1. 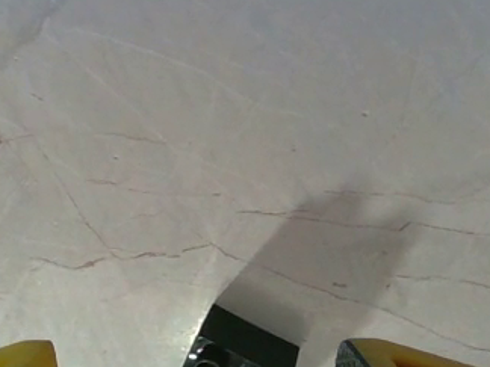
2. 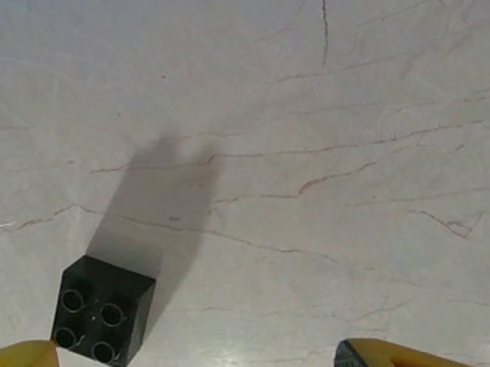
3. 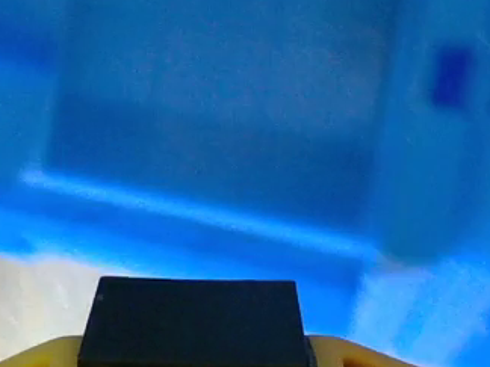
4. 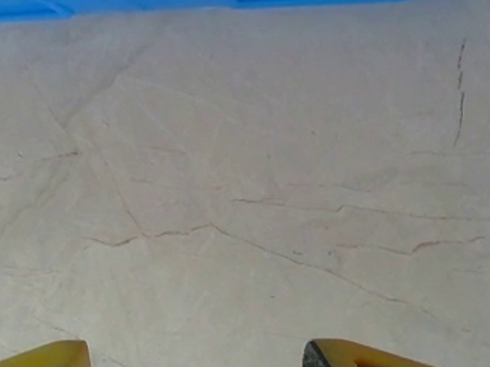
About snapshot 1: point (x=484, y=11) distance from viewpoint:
161 mm
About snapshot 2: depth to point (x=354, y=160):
213 mm
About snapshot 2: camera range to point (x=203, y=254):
231 mm
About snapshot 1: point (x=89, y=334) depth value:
217 mm
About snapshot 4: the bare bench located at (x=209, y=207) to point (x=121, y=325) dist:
75 mm
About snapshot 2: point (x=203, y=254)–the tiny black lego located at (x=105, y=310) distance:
42 mm
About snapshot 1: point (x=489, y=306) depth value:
184 mm
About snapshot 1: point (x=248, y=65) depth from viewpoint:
177 mm
